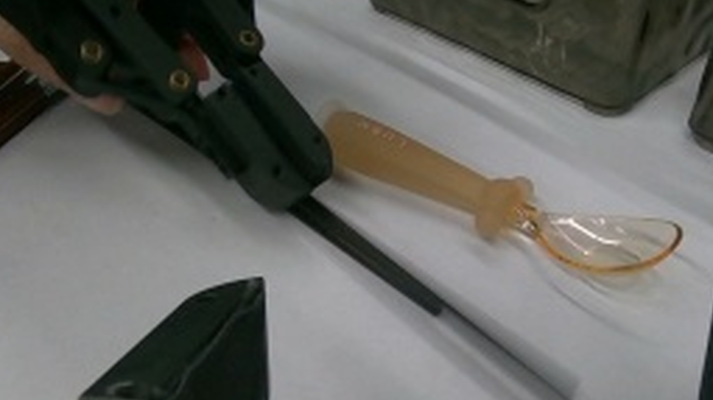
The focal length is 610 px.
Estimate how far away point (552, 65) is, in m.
0.23
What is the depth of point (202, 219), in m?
0.21
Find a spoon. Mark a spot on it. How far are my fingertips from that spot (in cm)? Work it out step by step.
Where the fingertips would meet: pixel (472, 304), depth ~ 11.2 cm
Spoon: pixel (605, 244), depth ~ 18.7 cm
Ahead = object depth - fingertip depth = 18.7 - 11.2 = 7.5 cm
Right of the fingertips ~ 4.7 cm
Down from the fingertips ~ -1.4 cm
Distance = sqrt(ahead**2 + right**2 + down**2) = sqrt(7.5**2 + 4.7**2 + (-1.4)**2) = 9.0 cm
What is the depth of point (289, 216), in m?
0.21
